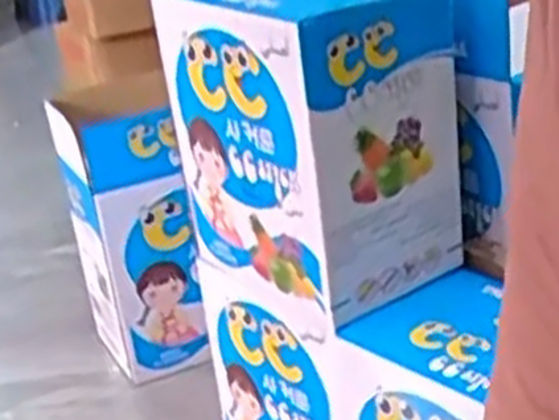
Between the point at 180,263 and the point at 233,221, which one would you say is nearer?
the point at 233,221

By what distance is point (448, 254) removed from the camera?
1322mm

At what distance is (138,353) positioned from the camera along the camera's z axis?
6.133 feet

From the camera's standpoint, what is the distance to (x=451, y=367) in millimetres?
1134

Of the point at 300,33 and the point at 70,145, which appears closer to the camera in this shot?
the point at 300,33

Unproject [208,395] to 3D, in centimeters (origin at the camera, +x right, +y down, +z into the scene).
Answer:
(-12.6, 32.9, 185.9)

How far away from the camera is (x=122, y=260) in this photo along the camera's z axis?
1.765 metres

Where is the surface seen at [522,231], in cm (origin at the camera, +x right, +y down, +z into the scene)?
(7.1, 0.6, 30.1)

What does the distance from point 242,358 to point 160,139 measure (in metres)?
0.476

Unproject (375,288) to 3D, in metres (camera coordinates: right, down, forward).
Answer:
(0.115, 0.094, 1.248)

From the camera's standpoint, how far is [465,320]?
1.230 metres

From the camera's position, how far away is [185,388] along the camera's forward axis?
1.880 m

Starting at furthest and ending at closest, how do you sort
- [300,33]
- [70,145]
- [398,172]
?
[70,145], [398,172], [300,33]

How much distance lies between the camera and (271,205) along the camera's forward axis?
4.181 feet

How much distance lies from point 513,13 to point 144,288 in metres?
0.844

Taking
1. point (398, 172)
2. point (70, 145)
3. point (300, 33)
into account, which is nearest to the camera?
point (300, 33)

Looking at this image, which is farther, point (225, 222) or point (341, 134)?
point (225, 222)

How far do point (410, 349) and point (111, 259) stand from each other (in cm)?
72.2

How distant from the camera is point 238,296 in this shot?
1.392m

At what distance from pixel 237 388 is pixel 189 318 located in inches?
14.00

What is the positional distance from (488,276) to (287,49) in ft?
1.333

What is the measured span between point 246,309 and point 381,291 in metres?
0.221

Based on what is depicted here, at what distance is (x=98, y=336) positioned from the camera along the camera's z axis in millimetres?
2140
